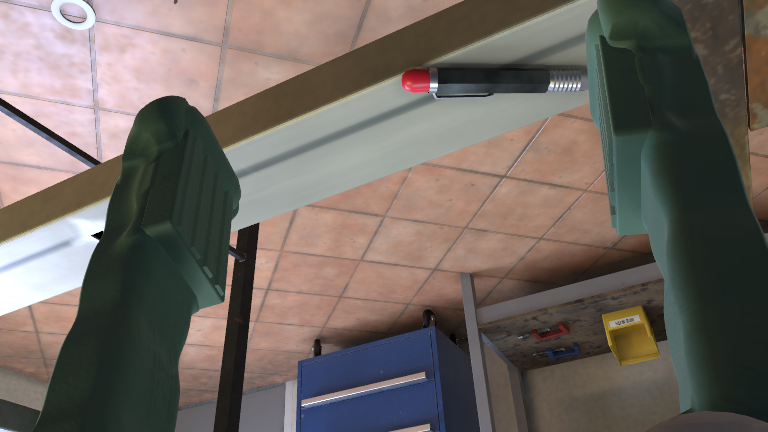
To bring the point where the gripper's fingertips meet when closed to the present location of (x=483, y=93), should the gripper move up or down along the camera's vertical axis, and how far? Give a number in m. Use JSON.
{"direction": "up", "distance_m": 0.043}

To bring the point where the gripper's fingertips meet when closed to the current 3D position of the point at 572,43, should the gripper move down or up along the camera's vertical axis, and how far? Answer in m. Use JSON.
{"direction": "up", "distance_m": 0.067}

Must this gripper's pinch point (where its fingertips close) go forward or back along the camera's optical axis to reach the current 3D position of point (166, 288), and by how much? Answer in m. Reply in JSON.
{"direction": "back", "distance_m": 0.027}

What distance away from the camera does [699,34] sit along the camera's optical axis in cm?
32.5

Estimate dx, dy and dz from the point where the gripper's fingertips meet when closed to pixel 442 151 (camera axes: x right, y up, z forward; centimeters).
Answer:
(3.4, 1.8, 26.4)

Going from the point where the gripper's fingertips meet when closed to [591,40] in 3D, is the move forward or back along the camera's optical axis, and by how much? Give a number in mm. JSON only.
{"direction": "back", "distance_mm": 18}

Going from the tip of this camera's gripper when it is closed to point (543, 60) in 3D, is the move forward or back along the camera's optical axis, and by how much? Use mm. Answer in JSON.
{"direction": "forward", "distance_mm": 207}

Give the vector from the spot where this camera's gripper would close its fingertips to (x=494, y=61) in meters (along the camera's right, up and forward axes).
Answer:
(0.056, 0.060, 0.206)

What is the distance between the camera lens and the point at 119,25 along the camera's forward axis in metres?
1.511

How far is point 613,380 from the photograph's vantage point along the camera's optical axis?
267.7 cm

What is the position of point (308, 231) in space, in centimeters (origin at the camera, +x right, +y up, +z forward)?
(-26.7, -5.5, 226.7)

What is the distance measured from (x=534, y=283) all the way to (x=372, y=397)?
2.692 ft

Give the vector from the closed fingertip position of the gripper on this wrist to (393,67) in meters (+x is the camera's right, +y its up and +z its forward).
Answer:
(0.003, 0.059, 0.216)

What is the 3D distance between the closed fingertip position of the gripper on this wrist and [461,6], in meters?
0.237

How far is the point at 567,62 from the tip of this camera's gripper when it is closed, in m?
0.237

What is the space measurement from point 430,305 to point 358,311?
12.43 inches

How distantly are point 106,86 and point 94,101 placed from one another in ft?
0.241

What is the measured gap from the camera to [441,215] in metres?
2.225

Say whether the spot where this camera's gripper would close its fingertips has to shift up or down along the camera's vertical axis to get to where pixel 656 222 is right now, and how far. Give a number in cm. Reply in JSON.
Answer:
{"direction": "down", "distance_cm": 2.3}

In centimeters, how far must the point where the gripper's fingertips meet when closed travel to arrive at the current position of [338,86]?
23.8
